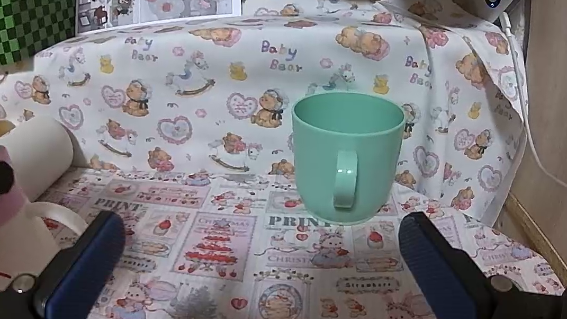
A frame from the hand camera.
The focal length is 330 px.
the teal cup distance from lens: 20.7 cm
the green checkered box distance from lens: 25.0 cm
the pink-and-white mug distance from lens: 13.6 cm
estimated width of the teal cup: 8.0 cm
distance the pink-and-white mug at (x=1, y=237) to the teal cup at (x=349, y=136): 23.0 cm
